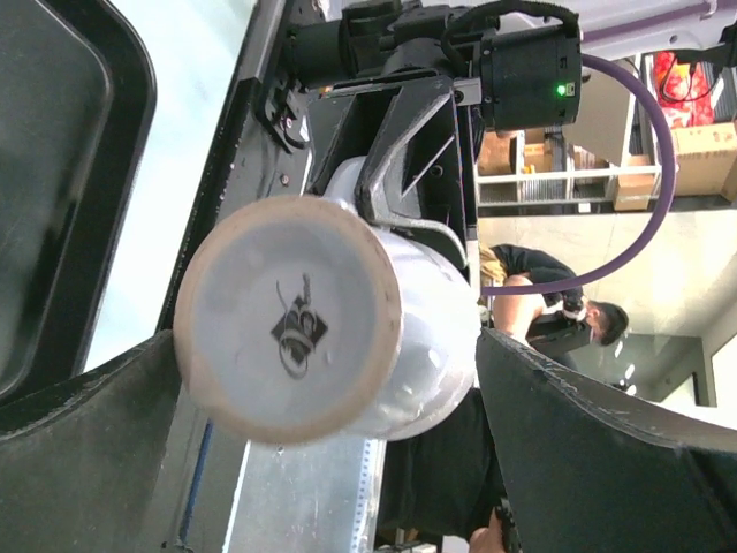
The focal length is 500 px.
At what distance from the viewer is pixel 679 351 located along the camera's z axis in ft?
16.68

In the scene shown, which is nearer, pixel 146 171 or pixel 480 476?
pixel 146 171

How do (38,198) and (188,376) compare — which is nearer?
(188,376)

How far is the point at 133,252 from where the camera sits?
12.61 inches

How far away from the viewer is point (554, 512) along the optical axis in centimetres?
10.0

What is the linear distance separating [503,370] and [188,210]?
310 millimetres

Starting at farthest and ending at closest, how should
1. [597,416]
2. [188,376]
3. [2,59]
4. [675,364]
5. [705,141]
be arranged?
[675,364] > [705,141] > [2,59] > [188,376] > [597,416]

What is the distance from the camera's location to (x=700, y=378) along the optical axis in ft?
16.14

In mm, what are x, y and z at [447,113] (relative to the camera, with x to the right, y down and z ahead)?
(33, -69, 211)

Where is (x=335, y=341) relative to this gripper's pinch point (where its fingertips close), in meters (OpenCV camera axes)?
(0.004, -0.004, -0.030)

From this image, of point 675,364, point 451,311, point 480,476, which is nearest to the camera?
point 451,311

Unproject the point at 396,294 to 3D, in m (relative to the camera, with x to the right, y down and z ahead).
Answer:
(0.006, 0.004, 0.114)

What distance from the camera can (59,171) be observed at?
26.6 cm

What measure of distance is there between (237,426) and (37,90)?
0.24m

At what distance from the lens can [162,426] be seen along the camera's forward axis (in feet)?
0.42

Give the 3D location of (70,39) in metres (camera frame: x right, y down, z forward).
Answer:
(-0.171, -0.136, 0.272)

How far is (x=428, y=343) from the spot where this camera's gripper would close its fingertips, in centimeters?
3.1

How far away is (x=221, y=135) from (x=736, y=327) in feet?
18.18

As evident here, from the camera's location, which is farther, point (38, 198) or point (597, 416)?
point (38, 198)

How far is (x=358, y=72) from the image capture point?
48.5 cm

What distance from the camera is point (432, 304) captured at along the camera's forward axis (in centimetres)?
14.2

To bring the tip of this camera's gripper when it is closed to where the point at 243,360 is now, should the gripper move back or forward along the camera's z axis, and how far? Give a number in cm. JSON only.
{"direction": "back", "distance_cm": 2.7}

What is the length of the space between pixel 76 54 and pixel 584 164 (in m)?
4.40

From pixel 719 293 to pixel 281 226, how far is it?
5.56 metres

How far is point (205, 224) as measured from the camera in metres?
0.40

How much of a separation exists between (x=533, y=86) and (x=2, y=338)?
0.31m

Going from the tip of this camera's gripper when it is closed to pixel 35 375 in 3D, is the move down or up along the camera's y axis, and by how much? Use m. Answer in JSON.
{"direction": "down", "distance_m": 0.033}
